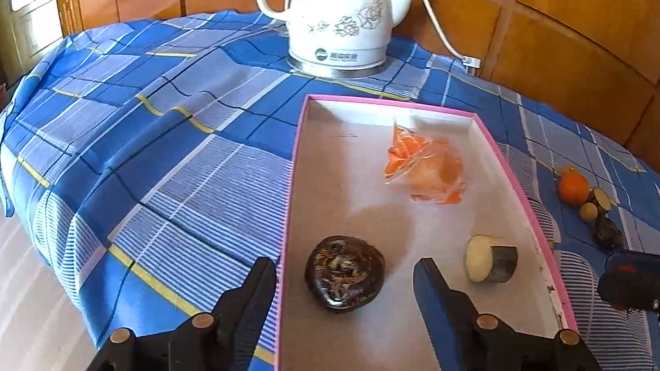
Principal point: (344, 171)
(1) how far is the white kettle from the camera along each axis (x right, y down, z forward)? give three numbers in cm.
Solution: 0.2, -21.7, 32.3
